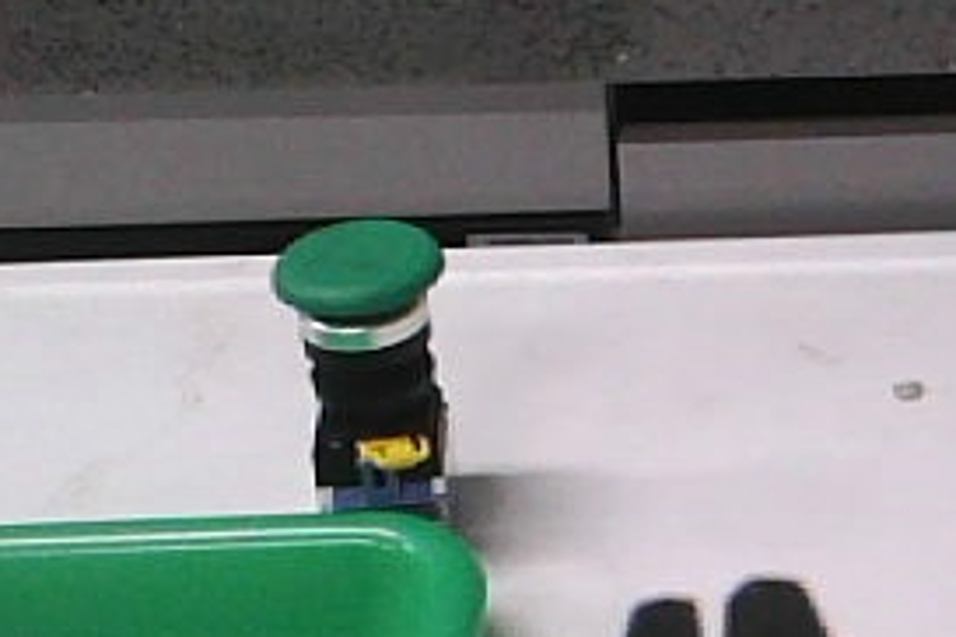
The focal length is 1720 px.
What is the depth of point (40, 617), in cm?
38.6
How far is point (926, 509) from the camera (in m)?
0.431
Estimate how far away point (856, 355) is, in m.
0.495
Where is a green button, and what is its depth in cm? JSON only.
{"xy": [358, 271], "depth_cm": 38.6}
